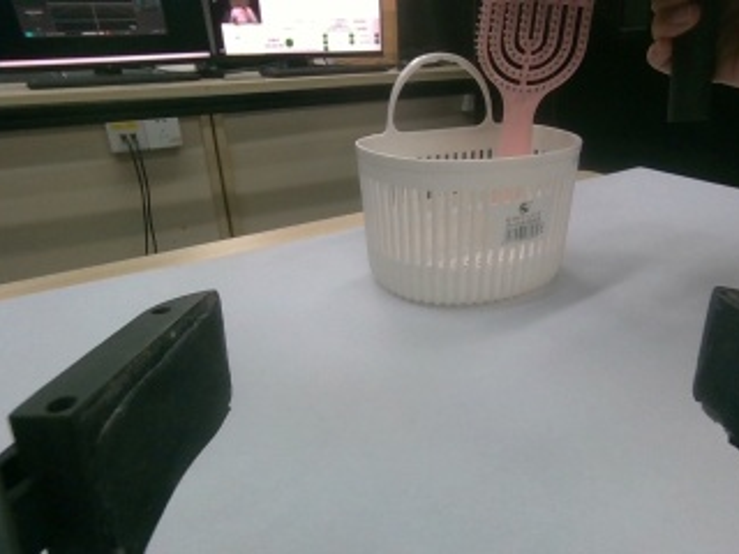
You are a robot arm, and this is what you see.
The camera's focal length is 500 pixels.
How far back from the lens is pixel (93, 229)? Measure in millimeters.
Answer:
around 1376 millimeters
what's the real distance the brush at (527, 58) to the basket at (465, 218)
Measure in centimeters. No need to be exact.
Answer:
around 12 centimeters
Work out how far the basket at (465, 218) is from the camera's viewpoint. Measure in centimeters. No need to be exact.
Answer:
around 30 centimeters
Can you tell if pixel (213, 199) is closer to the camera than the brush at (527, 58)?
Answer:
no
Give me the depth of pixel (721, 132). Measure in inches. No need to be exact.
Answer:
around 37 inches
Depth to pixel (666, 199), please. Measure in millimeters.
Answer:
around 518 millimeters
